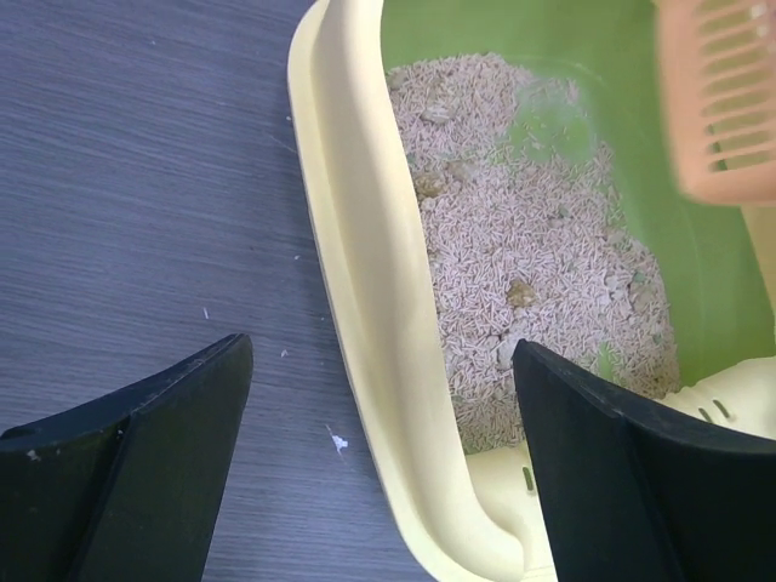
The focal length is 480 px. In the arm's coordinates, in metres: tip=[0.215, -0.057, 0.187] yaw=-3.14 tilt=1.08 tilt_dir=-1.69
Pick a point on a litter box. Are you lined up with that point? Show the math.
Litter box: at (467, 512)
Spot straight below the gripper: (342, 359)
Error right in the image ~ 0.056 m
Error up in the image ~ -0.069 m
Image right, in the arm's axes = (cos(yaw), sin(yaw)) = (cos(-3.14), sin(-3.14)) = (-1.000, -0.002)
Image up, in the arm's axes = (-sin(yaw), cos(yaw)) = (0.002, -1.000)
Move = error right * image right + error up * image up = 0.056 * (-1.000, -0.002) + (-0.069) * (0.002, -1.000) = (-0.056, 0.069) m
Target = tip + move = (0.215, -0.057) + (-0.056, 0.069) = (0.159, 0.012) m
Length of the move = sqrt((-0.056)**2 + 0.069**2) = 0.089 m
Lined up (within 0.02 m)? 0.089 >= 0.02, so no
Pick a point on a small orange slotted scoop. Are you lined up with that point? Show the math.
Small orange slotted scoop: at (715, 43)
Spot straight below the gripper: (342, 359)
Error right in the image ~ 0.146 m
Error up in the image ~ 0.135 m
Image right, in the arm's axes = (cos(yaw), sin(yaw)) = (cos(-3.14), sin(-3.14)) = (-1.000, -0.002)
Image up, in the arm's axes = (-sin(yaw), cos(yaw)) = (0.002, -1.000)
Move = error right * image right + error up * image up = 0.146 * (-1.000, -0.002) + 0.135 * (0.002, -1.000) = (-0.146, -0.135) m
Target = tip + move = (0.215, -0.057) + (-0.146, -0.135) = (0.069, -0.192) m
Length of the move = sqrt((-0.146)**2 + (-0.135)**2) = 0.199 m
Lined up (within 0.02 m)? 0.199 >= 0.02, so no
